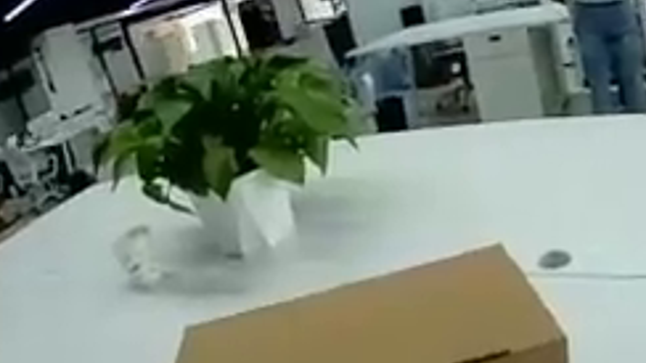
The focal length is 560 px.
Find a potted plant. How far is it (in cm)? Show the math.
Pixel: (221, 136)
Endpoints: (157, 82), (301, 182)
Apparent size = sqrt((301 - 157)**2 + (182 - 82)**2) = 175 px
Real size ~ 24.8 cm
Distance from the camera = focal length * real size / apparent size = 560 * 24.8 / 175 = 79.4 cm
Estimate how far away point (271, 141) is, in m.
0.752
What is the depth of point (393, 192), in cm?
92.7
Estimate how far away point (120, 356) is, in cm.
69.0
